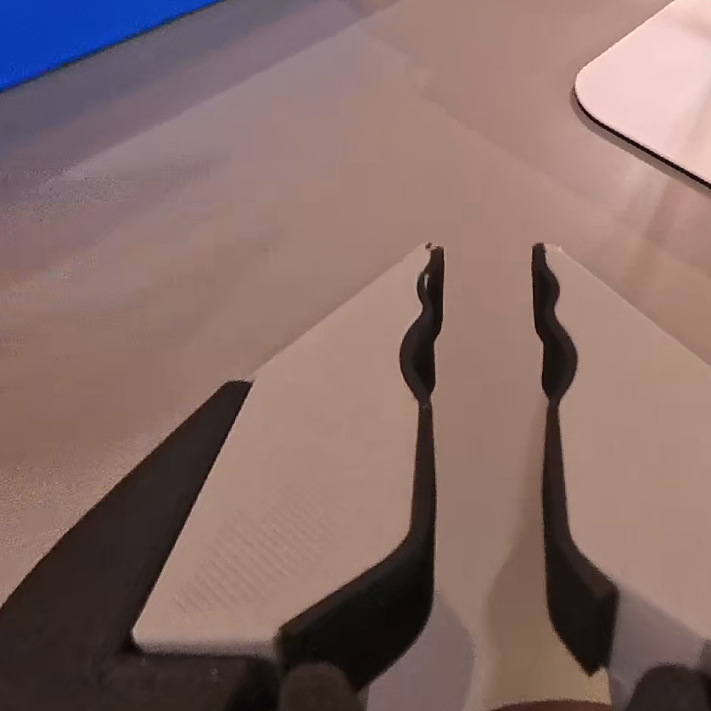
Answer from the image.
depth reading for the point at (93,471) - 19.7 cm.
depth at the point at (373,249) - 23.9 cm.
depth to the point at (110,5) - 28.7 cm.
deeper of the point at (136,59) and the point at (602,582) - The point at (136,59).
